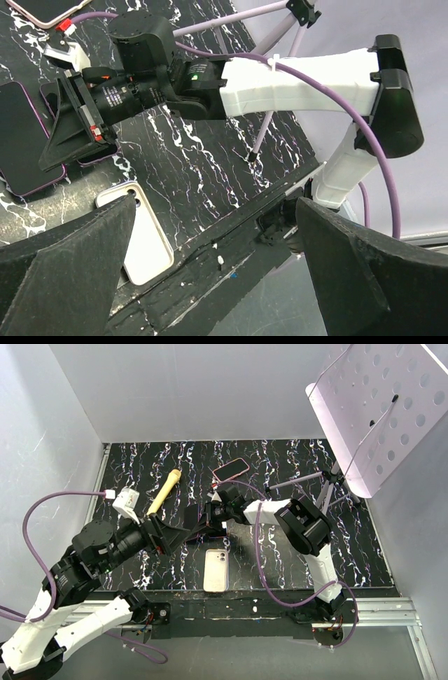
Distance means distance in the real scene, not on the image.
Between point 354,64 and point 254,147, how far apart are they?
1.149ft

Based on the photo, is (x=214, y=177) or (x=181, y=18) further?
(x=181, y=18)

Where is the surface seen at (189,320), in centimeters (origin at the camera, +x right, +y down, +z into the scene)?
(-4.8, 25.1, 45.3)

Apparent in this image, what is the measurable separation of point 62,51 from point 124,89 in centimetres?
9.5

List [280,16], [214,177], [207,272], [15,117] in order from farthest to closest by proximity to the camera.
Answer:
[280,16], [214,177], [207,272], [15,117]

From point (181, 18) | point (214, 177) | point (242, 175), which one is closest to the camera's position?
point (214, 177)

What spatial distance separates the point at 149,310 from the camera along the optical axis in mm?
427

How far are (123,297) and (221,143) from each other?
1.204 ft

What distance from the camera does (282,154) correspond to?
0.747 metres

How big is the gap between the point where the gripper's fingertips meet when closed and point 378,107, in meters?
0.241

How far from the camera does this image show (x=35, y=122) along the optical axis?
0.414m

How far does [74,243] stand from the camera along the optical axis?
0.087 m

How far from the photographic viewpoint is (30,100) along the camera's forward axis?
1.365 feet

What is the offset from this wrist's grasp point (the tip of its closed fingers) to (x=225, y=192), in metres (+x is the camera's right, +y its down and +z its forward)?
(0.017, 0.029, 0.439)

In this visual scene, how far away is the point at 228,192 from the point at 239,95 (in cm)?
29.0

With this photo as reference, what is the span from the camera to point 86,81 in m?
0.356

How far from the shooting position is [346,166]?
0.417 m

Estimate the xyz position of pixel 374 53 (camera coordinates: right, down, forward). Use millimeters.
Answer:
(175, -132, 305)

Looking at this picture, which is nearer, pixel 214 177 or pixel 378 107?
pixel 378 107

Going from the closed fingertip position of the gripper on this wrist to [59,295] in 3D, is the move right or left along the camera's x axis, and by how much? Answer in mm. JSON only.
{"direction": "left", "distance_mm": 44}

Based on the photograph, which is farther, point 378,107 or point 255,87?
point 255,87

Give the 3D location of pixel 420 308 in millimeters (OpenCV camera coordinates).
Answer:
(46, 31, 61)

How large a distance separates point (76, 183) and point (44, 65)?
8.31 inches

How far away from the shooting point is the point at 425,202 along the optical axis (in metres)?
0.714

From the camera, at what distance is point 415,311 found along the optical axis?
0.207 ft

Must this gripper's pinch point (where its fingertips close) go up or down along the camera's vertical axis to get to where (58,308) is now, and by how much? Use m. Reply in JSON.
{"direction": "down", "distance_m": 0.022}

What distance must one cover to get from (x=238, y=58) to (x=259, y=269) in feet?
1.371
